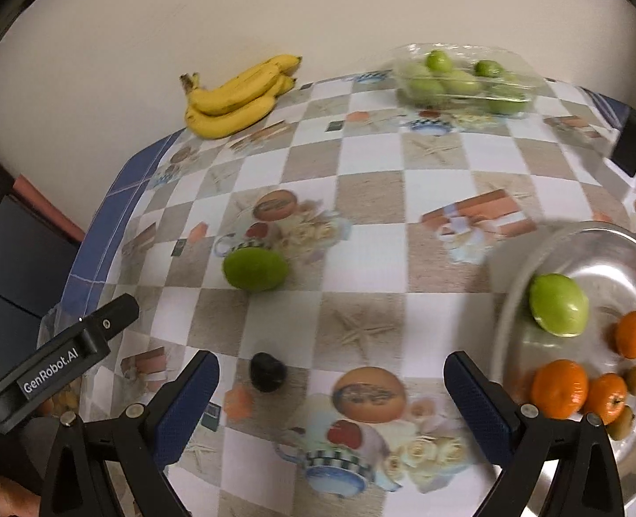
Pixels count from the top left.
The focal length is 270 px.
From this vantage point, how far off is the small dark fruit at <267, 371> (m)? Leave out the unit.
0.179
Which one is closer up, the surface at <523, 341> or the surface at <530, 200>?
surface at <523, 341>
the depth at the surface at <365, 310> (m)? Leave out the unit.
0.198
